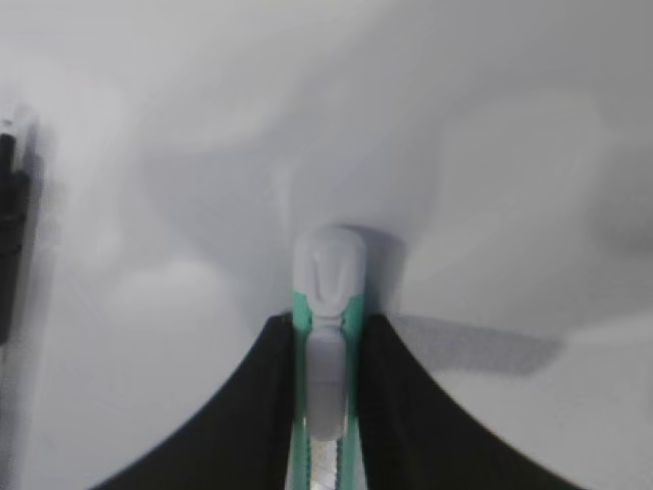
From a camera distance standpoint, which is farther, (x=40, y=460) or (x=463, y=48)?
(x=40, y=460)

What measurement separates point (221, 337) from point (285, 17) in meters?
0.075

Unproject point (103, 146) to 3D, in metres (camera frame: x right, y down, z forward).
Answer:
(-0.050, -0.018, 0.113)

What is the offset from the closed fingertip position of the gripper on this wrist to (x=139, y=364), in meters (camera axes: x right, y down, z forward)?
(-0.047, 0.010, 0.007)

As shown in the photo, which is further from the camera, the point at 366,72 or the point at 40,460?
the point at 40,460

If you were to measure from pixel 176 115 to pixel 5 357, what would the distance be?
7.8cm

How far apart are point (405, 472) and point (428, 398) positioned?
0.064 ft

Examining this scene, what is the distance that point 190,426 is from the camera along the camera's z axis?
0.074 m

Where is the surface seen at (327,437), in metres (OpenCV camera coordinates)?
(0.000, 0.048, 0.113)

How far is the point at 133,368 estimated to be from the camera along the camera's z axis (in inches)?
5.06

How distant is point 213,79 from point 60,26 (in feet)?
0.111

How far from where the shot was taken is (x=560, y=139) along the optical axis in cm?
10.3

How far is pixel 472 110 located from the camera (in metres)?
0.103

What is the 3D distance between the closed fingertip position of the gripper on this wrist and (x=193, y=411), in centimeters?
4.2

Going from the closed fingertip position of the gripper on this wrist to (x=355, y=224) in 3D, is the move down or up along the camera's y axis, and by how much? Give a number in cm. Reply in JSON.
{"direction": "up", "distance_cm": 2.6}

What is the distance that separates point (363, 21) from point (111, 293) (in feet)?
0.282

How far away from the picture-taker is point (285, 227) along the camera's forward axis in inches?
4.48

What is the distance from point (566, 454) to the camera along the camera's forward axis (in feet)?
0.404

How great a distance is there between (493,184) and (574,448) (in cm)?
6.9

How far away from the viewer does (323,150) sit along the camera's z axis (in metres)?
0.108

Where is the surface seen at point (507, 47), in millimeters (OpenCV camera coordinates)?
(35, -35, 99)

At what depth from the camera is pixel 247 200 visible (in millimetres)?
113

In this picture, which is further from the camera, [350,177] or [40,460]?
[40,460]

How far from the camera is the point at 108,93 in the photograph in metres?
0.109

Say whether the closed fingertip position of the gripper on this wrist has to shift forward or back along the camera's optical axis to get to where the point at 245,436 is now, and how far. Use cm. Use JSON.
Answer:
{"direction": "back", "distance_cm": 5.0}
